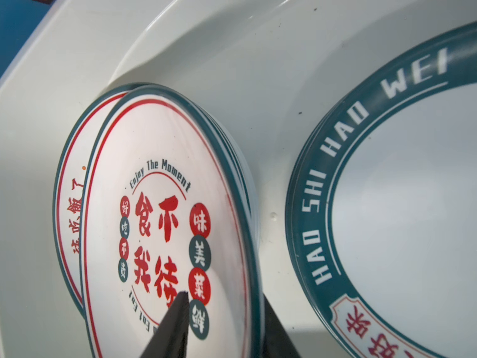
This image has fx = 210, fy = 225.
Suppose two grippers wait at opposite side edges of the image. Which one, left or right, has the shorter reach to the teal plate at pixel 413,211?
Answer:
Right.
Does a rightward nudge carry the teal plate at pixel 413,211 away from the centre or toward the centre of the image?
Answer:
Away from the centre.
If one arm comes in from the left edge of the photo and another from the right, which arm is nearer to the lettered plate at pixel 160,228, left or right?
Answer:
Left.
